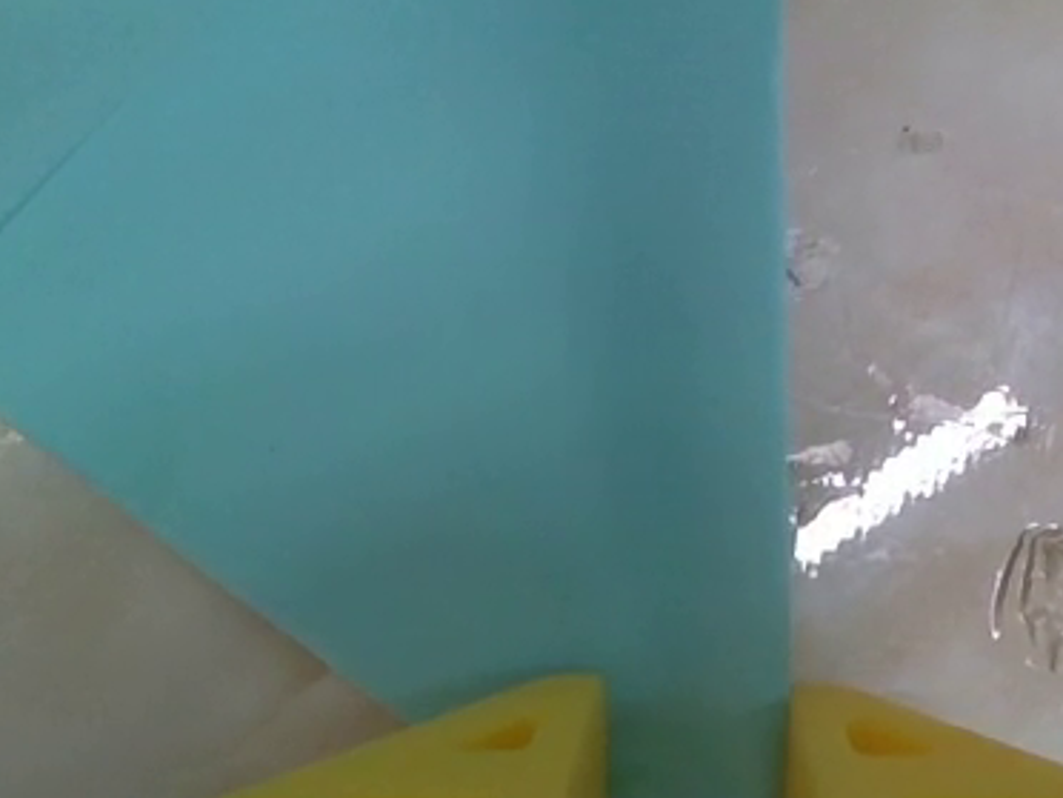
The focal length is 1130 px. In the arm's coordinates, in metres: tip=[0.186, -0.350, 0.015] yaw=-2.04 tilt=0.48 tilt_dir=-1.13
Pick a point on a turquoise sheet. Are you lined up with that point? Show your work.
Turquoise sheet: pixel (287, 41)
Going straight down, the gripper lands at: (683, 720)
Offset right in the picture ~ -0.031 m
Offset up in the picture ~ 0.056 m
Picture right, in the arm's axes = (cos(yaw), sin(yaw)) = (cos(-2.04), sin(-2.04)) = (-0.452, -0.892)
Picture up, in the arm's axes = (-sin(yaw), cos(yaw)) = (0.892, -0.452)
Move = offset right * picture right + offset up * picture up = -0.031 * (-0.452, -0.892) + 0.056 * (0.892, -0.452) = (0.064, 0.002) m
Target = tip + move = (0.186, -0.350) + (0.064, 0.002) = (0.250, -0.348) m
Distance to move = sqrt(0.064**2 + 0.002**2) = 0.064 m
Lined up (within 0.02 m)? 0.064 >= 0.02, so no
